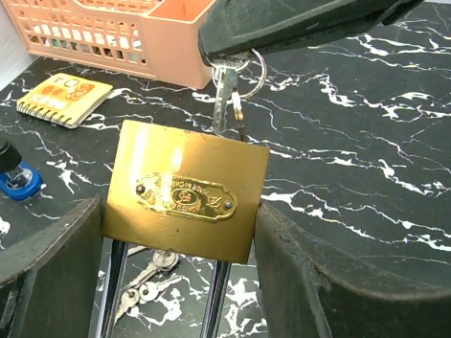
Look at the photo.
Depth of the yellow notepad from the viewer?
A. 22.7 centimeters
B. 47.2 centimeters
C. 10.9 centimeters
B
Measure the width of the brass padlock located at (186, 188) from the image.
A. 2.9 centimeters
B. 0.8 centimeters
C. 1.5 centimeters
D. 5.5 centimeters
D
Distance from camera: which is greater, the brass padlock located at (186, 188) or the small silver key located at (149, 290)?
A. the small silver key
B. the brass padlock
A
